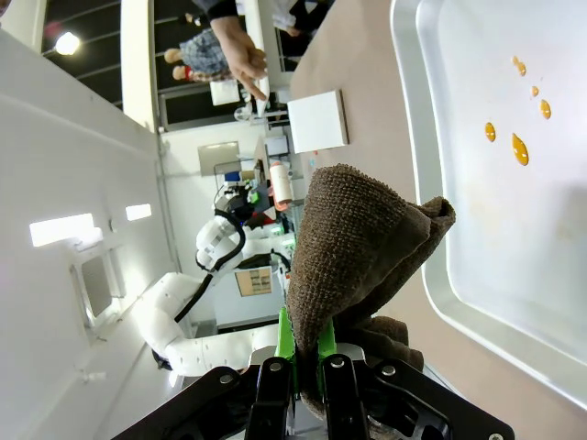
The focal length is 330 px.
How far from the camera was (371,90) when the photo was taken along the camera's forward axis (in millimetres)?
467

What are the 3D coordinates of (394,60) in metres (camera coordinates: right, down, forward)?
(0.129, -0.214, 0.379)

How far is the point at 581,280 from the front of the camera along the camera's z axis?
0.557 feet

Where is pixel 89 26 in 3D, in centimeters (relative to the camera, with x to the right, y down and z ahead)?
(-355.5, -349.6, 428.0)

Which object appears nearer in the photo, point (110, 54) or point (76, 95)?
point (76, 95)

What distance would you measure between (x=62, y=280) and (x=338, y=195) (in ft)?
9.099

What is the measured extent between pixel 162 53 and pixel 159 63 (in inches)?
9.05

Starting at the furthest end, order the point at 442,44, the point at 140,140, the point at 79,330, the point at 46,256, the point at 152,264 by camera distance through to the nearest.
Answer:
the point at 140,140, the point at 152,264, the point at 79,330, the point at 46,256, the point at 442,44

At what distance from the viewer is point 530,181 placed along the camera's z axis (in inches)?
8.35

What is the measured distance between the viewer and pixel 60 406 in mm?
1622

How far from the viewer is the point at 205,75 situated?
152.31 inches

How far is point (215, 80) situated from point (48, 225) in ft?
9.772

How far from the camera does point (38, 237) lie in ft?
6.263

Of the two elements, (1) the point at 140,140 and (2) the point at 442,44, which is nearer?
(2) the point at 442,44

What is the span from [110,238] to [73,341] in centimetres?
143.2

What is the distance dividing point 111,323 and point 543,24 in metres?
3.533

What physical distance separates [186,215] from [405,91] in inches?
228.64

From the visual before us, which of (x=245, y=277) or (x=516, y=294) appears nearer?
(x=516, y=294)

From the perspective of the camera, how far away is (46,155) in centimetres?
213.9

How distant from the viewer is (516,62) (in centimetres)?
19.3

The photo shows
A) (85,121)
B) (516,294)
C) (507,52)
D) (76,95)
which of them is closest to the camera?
(507,52)

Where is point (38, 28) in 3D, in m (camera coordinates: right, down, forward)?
(-4.153, -3.219, 3.541)

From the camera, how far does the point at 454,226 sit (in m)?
0.326
